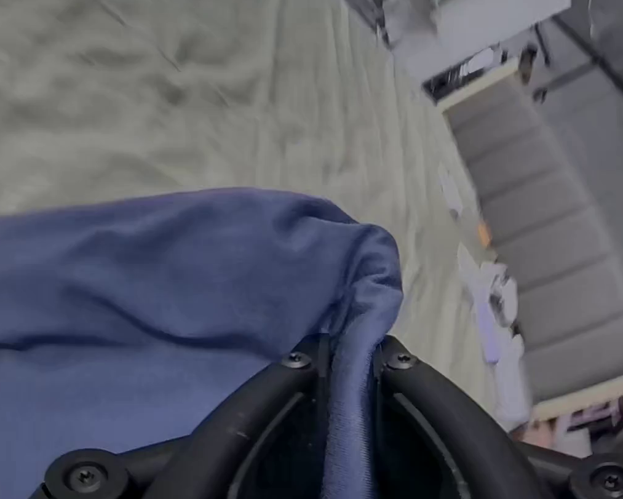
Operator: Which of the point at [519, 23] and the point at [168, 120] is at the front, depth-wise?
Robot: the point at [168, 120]
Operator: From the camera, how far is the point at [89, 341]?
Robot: about 14.2 cm
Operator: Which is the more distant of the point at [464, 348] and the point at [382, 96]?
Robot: the point at [382, 96]
